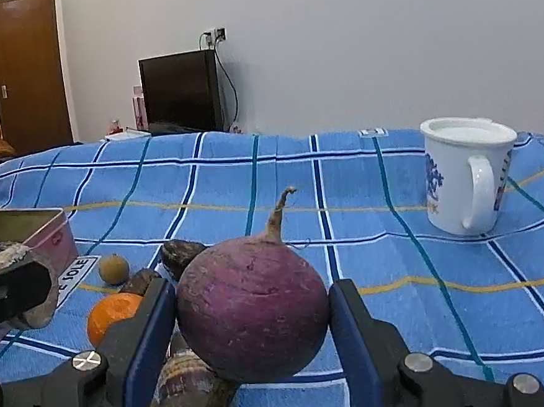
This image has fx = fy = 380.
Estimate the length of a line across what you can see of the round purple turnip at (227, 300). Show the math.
Actual span ≈ 4.4 cm
Edges: (177, 316), (317, 273)
Apparent span = sqrt((317 - 177)^2 + (316 - 273)^2) = 146 px
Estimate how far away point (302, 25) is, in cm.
150.0
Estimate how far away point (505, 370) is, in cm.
15.6
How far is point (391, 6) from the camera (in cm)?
118.3
